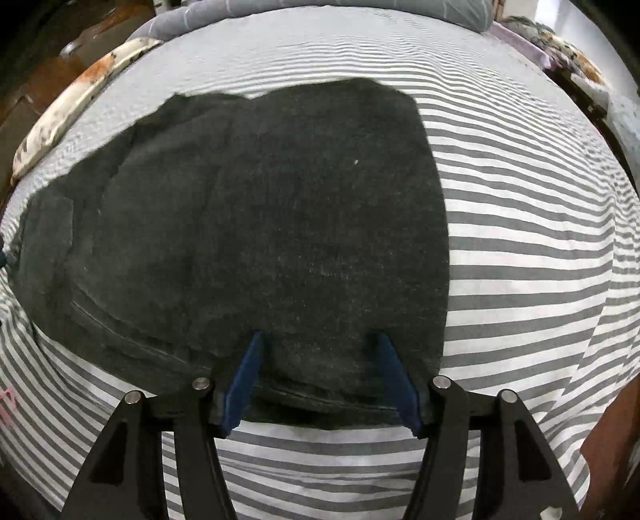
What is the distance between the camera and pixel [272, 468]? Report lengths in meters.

0.102 meters

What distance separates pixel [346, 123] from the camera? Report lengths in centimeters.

14.1 centimeters

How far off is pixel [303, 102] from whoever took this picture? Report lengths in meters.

0.148 meters

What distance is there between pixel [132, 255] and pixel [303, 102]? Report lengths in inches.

6.3 inches

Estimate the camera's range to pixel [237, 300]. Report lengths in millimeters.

119 millimeters

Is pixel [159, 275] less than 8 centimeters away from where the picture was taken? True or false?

false

